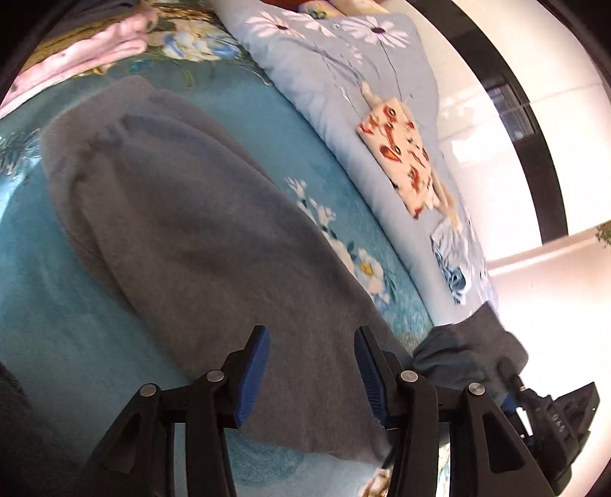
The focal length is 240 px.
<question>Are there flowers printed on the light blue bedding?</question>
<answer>Yes, daisies.</answer>
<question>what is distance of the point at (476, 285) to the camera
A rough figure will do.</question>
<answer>~0.83 metres.</answer>
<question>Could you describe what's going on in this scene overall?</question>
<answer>A robot's grippers are in front of a grey piece of fabric spread over a teal, flower-patterned surface. Folded cloths are stacked at the upper left, and light blue bedding with daisies lies along the right. Behind it is a glossy white surface with a dark band.</answer>
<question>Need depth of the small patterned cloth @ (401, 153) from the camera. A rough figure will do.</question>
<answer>~0.42 metres.</answer>
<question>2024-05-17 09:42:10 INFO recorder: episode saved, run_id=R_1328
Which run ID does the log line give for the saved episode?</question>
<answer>R_1328</answer>
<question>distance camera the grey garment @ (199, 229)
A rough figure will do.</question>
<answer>~0.18 metres.</answer>
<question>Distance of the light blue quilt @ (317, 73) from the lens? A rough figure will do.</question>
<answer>~0.34 metres.</answer>
